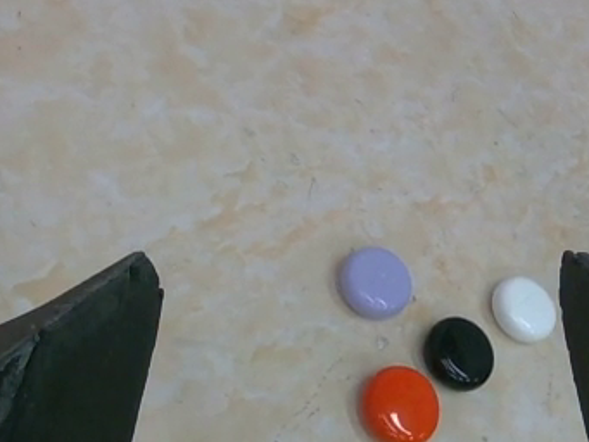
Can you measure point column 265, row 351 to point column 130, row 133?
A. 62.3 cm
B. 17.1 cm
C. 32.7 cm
B
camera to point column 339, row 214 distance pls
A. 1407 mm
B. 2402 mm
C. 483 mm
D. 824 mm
C
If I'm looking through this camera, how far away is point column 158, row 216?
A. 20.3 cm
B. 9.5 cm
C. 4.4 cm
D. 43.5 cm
D
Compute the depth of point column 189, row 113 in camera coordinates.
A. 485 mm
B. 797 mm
A
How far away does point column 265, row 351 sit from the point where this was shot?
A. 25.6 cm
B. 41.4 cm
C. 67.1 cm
B
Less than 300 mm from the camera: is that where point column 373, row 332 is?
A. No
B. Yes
A
